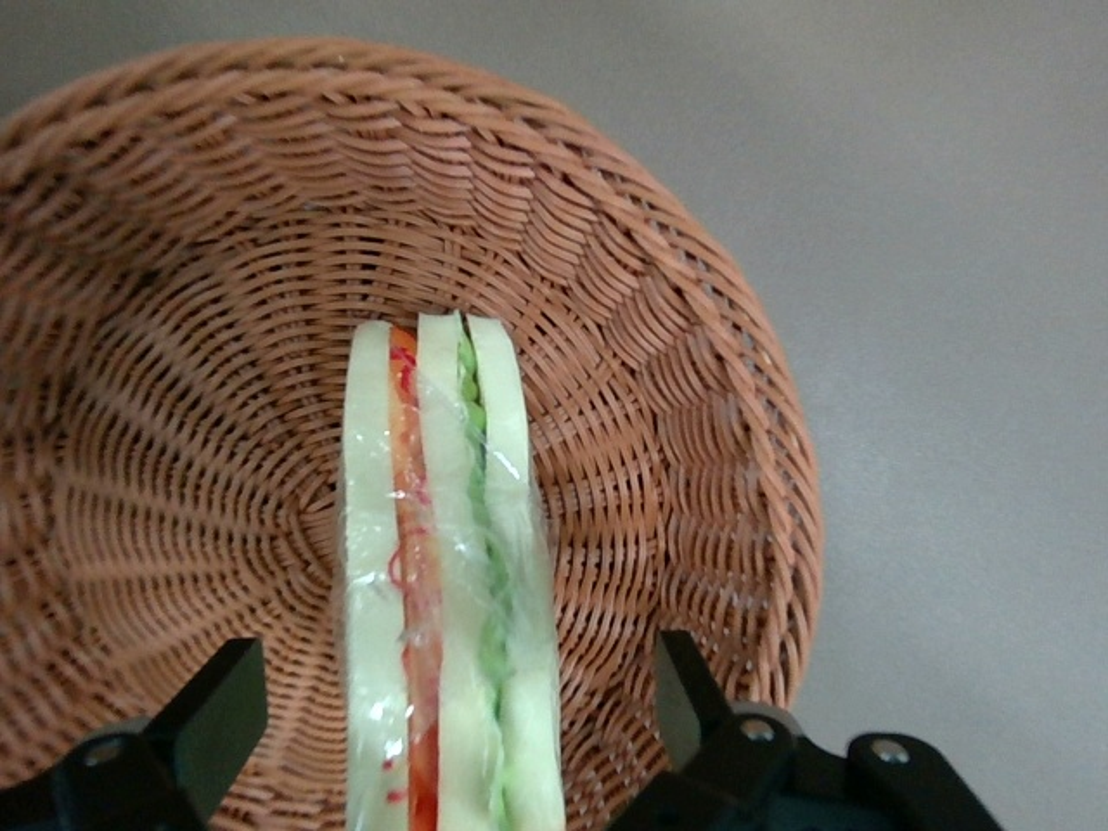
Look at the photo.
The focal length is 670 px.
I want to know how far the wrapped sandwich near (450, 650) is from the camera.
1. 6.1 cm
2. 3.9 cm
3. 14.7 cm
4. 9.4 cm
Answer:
3
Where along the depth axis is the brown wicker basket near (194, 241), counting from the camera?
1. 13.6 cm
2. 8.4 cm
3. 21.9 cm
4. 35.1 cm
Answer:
3
